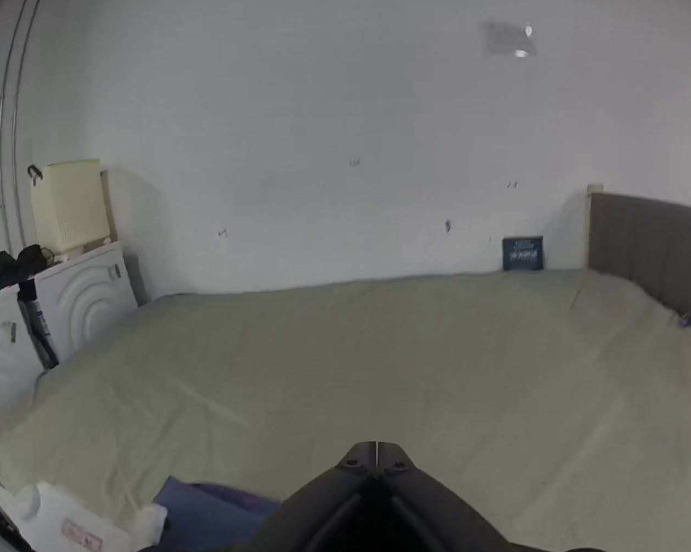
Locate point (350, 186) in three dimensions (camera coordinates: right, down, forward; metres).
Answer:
(0.014, -0.353, 1.197)

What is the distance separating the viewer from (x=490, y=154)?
1.049m

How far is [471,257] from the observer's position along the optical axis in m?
1.170

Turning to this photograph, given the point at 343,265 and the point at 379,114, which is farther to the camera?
the point at 343,265

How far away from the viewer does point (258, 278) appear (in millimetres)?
1378

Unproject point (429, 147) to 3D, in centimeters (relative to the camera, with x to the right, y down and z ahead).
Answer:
(30.5, -49.7, 109.5)

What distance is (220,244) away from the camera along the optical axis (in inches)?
54.30

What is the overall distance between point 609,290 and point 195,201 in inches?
65.29

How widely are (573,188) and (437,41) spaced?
2.609ft

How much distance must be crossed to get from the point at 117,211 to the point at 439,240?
1.715 m

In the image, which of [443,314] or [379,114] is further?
[379,114]

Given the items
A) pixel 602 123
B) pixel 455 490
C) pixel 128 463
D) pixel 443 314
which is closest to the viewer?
pixel 455 490

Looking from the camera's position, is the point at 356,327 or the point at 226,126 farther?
the point at 226,126

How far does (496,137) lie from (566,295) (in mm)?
657

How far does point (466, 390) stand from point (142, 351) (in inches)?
35.28

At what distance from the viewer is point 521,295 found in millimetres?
820

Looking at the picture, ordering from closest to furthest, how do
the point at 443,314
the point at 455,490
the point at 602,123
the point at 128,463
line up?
the point at 455,490
the point at 128,463
the point at 443,314
the point at 602,123

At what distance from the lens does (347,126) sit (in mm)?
1135

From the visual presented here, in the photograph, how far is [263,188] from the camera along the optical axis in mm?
1268

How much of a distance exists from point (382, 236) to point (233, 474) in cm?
101.0

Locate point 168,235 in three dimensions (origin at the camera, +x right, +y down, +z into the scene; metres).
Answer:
(-0.902, -0.222, 1.428)

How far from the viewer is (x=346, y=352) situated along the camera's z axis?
2.146 ft

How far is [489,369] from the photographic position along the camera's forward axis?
0.502 meters
